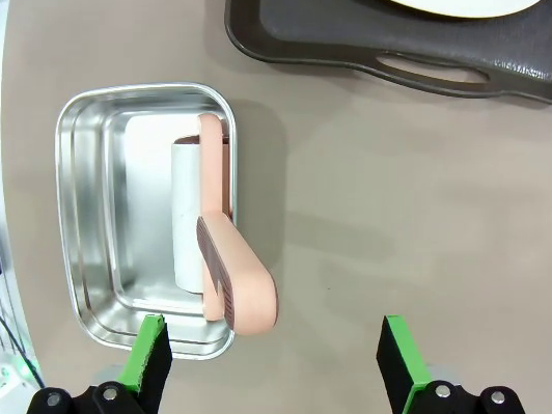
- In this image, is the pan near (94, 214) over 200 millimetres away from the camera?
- Yes.
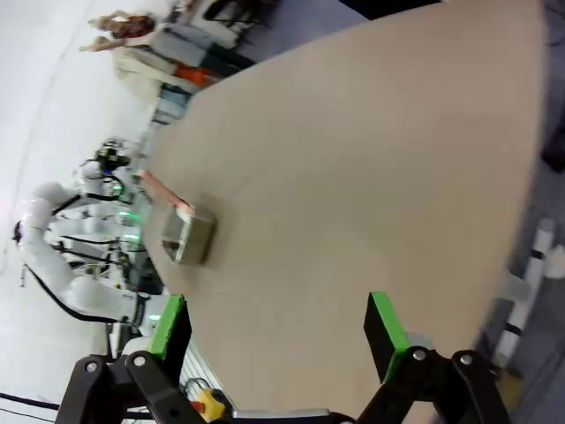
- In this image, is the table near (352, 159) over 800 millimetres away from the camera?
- No.
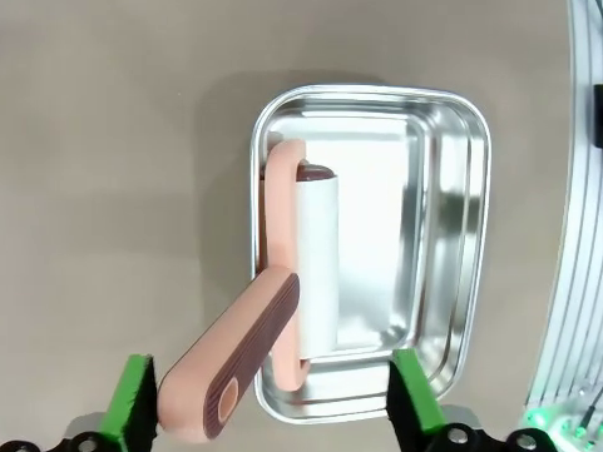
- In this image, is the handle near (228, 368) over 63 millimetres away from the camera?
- Yes.
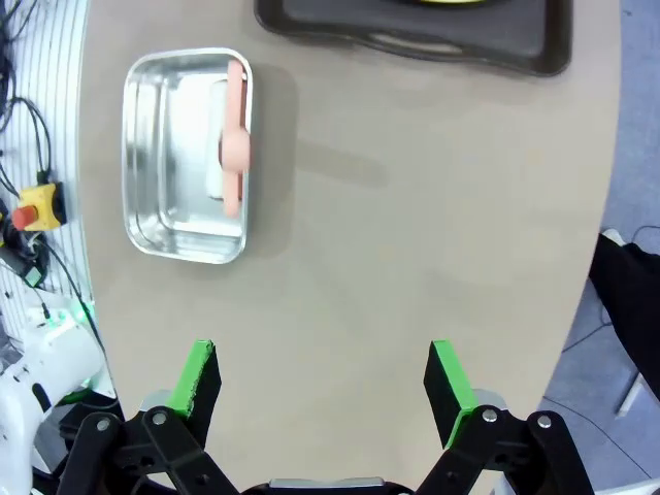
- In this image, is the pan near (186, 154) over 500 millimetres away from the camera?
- No.
